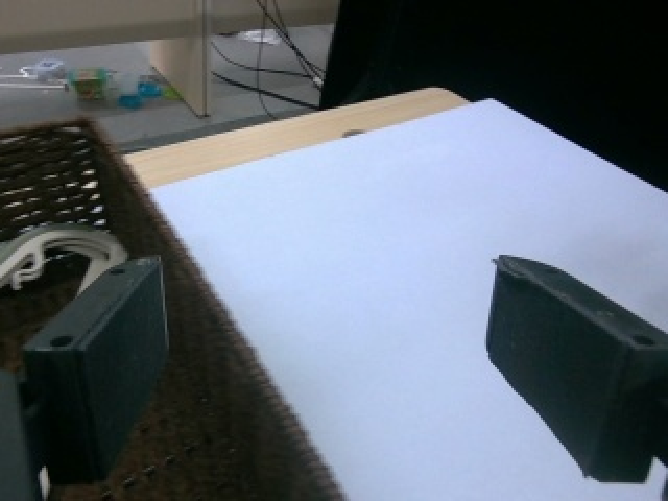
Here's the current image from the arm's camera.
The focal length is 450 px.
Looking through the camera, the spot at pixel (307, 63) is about 210.1 cm away.
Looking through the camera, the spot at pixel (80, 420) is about 6.3 cm away.
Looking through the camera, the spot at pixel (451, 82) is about 135.5 cm away.
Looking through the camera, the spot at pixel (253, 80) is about 206.6 cm away.
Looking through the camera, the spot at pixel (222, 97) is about 193.4 cm away.
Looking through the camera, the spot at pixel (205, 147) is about 52.9 cm away.
